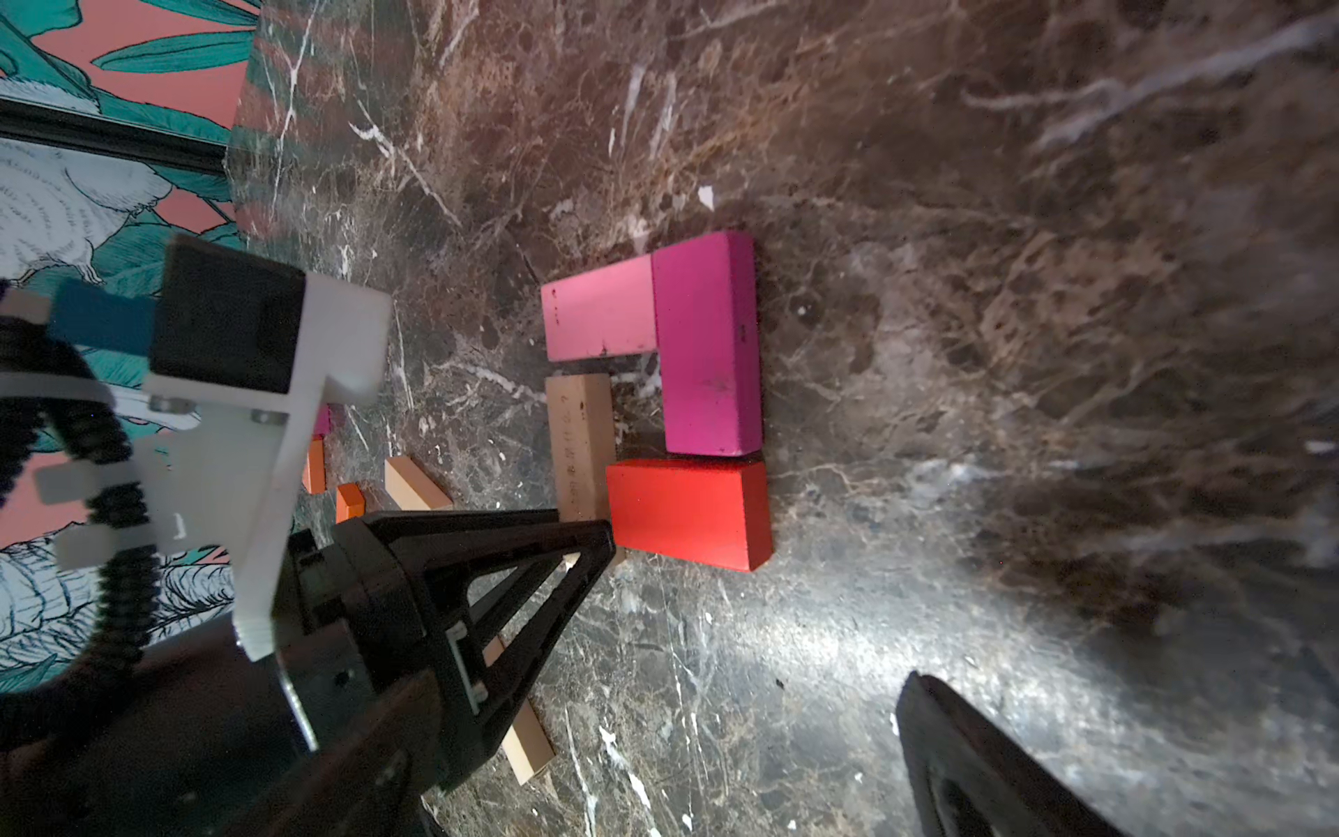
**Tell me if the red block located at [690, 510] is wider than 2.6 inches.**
no

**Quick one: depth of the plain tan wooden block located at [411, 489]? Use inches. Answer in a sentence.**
That's 12.3 inches.

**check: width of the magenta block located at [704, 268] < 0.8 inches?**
no

